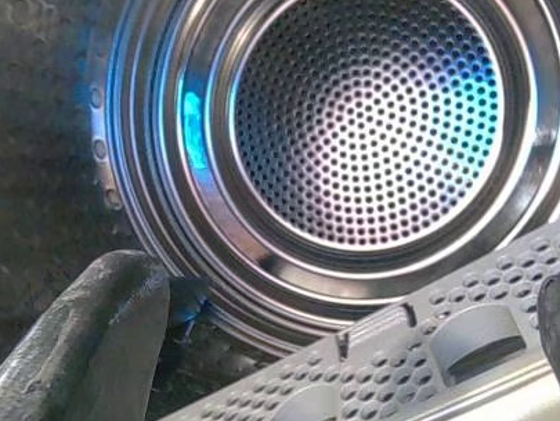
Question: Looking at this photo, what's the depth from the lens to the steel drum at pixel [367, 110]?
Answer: About 0.686 meters.

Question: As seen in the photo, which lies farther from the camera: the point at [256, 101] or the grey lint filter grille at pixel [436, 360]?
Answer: The point at [256, 101].

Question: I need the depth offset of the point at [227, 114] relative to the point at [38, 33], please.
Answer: About 0.170 meters.

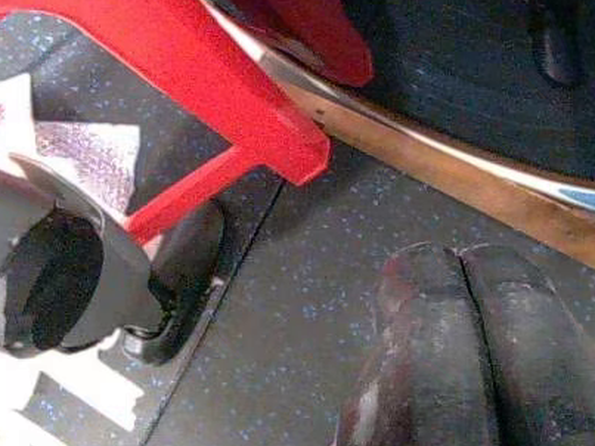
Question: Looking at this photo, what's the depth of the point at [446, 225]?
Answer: About 0.627 meters.

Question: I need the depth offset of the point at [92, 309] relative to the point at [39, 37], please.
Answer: About -0.351 meters.

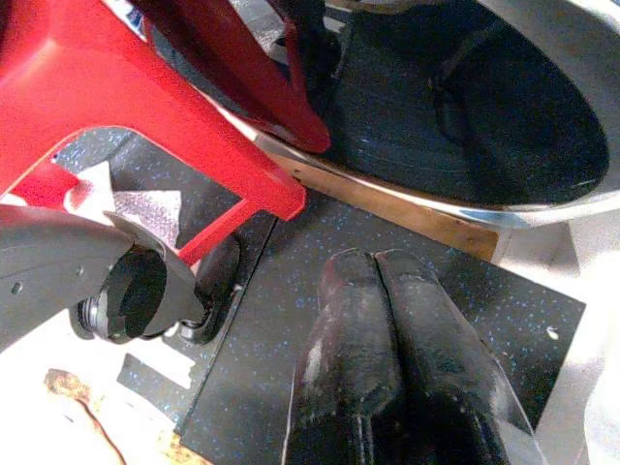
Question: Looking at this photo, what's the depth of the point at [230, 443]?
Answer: About 0.640 meters.

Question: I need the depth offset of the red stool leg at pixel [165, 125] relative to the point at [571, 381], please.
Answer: About -0.238 meters.

